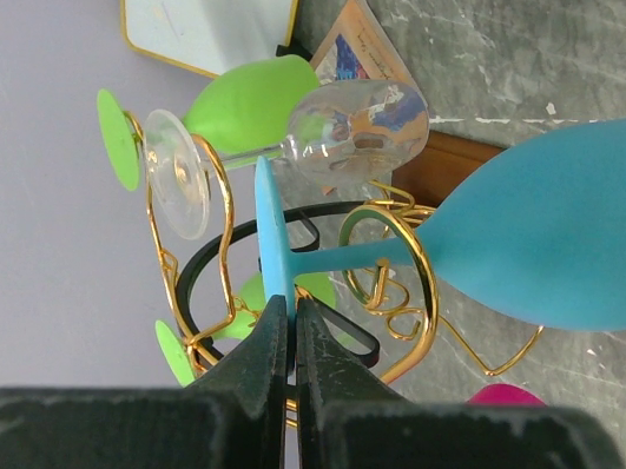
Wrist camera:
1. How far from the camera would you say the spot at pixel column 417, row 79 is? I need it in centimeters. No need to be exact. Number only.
44
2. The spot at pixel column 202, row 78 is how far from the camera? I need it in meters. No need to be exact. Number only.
0.64
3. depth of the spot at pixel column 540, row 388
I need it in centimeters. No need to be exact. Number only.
44
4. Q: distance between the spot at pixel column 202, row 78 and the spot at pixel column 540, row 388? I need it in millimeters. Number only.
559
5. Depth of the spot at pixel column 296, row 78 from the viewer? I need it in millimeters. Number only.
380
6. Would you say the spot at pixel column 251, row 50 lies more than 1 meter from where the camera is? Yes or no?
no
